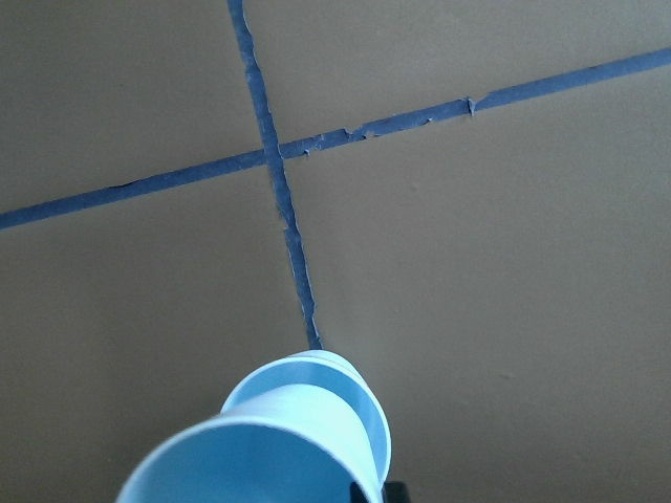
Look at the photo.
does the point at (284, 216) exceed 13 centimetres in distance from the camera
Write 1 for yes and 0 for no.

1

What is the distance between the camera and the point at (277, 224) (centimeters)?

Approx. 30.0 centimetres.

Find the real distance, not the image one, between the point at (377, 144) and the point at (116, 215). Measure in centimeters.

Approx. 16.9 centimetres.

